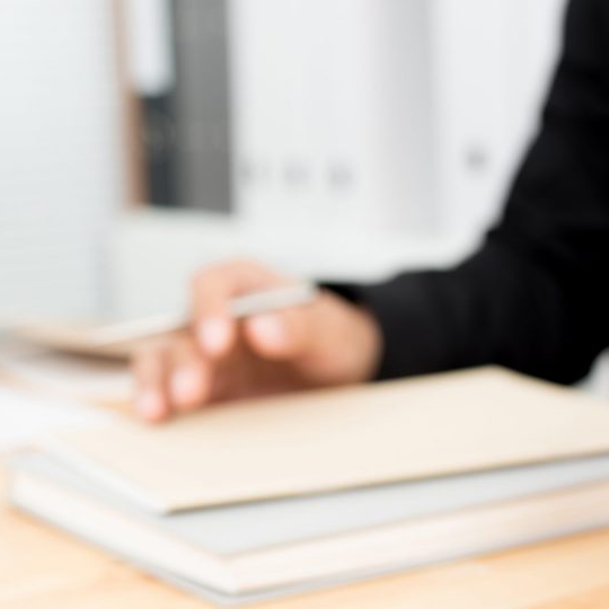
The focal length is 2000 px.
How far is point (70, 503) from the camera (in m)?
0.908
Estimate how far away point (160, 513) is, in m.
0.853
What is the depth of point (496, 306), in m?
1.191
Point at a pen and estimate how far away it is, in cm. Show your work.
Location: (181, 321)
Endpoints: (90, 340), (317, 289)
Apparent size = √((317 − 90)² + (340 − 289)²) = 233 px
Real size ≈ 12.4 cm
Distance = focal length × real size / apparent size = 2000 × 12.4 / 233 = 106.4 cm
